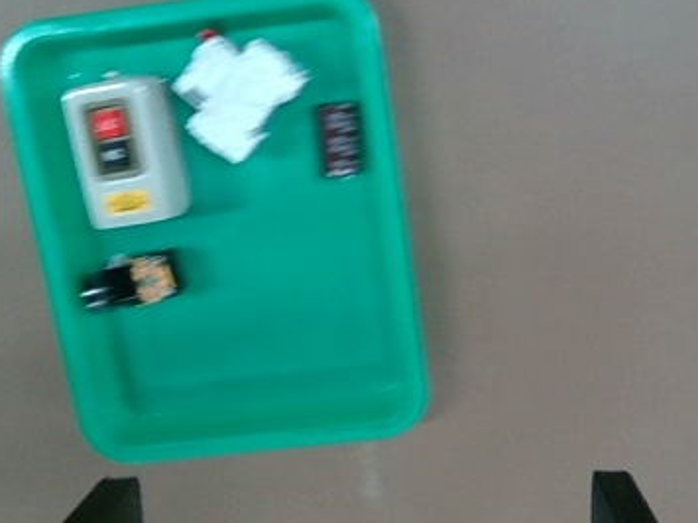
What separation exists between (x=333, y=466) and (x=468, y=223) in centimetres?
22.6

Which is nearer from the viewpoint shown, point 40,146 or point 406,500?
point 40,146

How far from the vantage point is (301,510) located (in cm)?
63.7

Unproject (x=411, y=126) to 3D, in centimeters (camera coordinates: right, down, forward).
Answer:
(4.5, -9.6, 53.8)

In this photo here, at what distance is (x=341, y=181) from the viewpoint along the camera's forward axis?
55.5 centimetres

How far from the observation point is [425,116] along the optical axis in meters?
0.535

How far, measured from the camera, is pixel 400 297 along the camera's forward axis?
0.548 meters

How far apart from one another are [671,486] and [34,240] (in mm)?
529

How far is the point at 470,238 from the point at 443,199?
0.118 ft

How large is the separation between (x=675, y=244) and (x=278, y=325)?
0.303 meters

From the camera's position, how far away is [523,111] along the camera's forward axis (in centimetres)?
52.6

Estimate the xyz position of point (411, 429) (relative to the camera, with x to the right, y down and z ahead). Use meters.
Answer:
(0.050, 0.131, 0.606)

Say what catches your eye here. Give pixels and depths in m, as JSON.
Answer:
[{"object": "green tray", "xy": [256, 368], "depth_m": 0.605}]

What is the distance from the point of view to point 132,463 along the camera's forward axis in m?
0.640

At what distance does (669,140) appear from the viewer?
521 millimetres

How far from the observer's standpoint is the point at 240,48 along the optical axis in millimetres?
532

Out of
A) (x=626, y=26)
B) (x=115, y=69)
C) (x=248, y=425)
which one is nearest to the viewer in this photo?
(x=626, y=26)

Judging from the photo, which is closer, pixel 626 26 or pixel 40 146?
pixel 626 26
